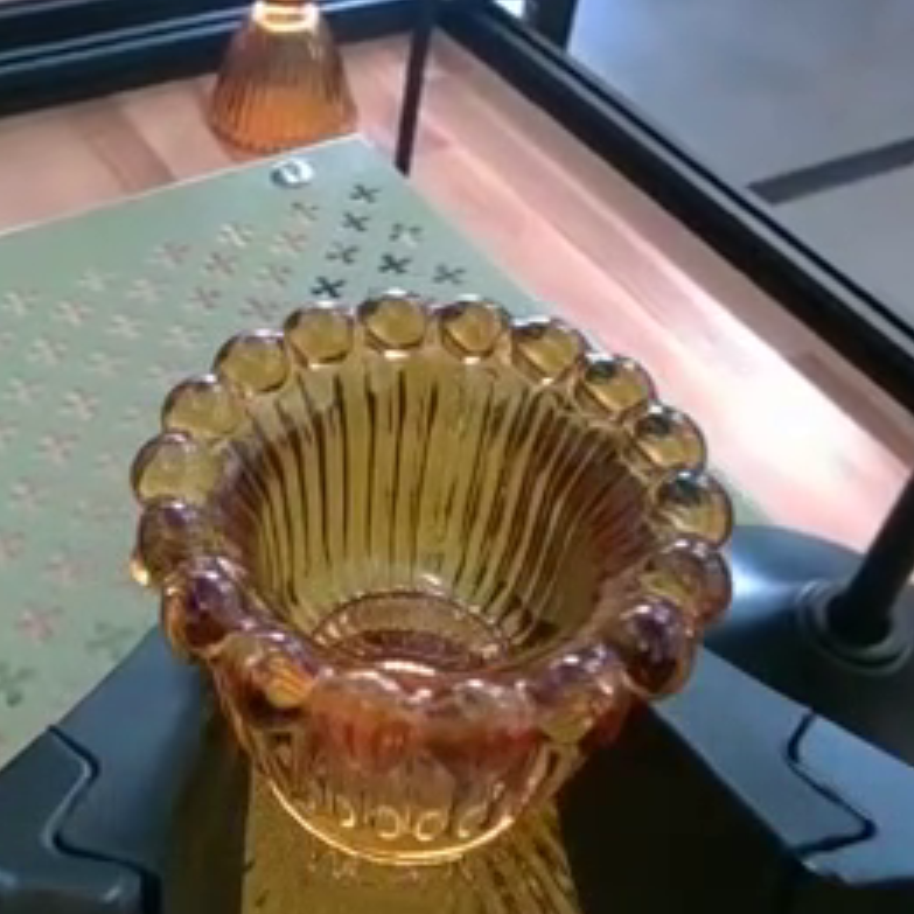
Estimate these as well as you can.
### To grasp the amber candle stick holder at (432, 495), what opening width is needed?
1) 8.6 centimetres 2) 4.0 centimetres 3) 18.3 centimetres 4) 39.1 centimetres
2

